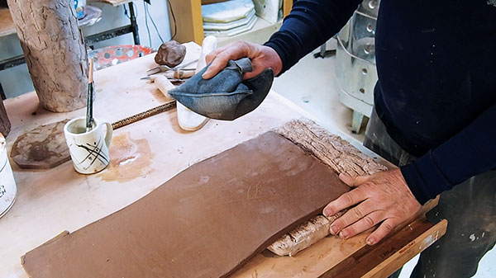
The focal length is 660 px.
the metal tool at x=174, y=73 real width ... 20 mm
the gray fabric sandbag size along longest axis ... 167 mm
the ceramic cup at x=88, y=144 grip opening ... 78 mm
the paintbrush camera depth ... 1179 mm
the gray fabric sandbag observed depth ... 1122 mm
